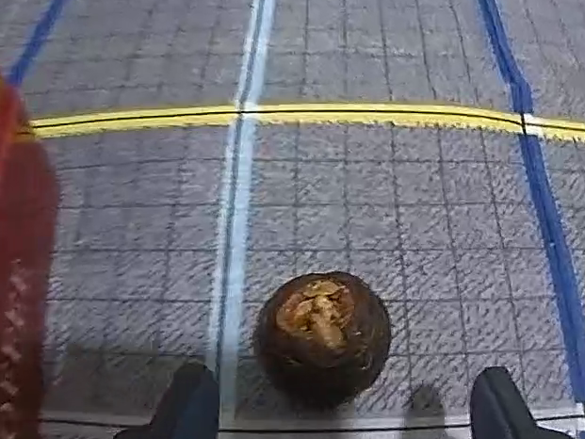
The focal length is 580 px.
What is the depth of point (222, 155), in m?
0.195
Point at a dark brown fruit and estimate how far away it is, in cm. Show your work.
Location: (326, 330)
Opposite edges: (294, 278), (353, 395)
Size in the image = √((353 − 294)² + (395 − 278)²) = 131 px
Physical size ≈ 3.4 cm
Distance from the camera = focal length × physical size ÷ size in the image = 580 × 3.4 ÷ 131 = 15.1 cm
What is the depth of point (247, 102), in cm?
21.0
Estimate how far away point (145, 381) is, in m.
0.151
